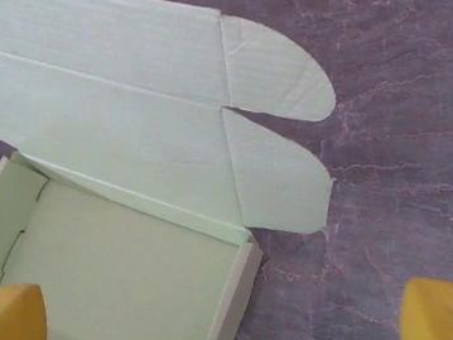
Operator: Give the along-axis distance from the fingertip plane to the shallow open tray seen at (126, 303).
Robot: Roughly 5.3 inches.
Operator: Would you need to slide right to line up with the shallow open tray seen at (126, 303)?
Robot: no
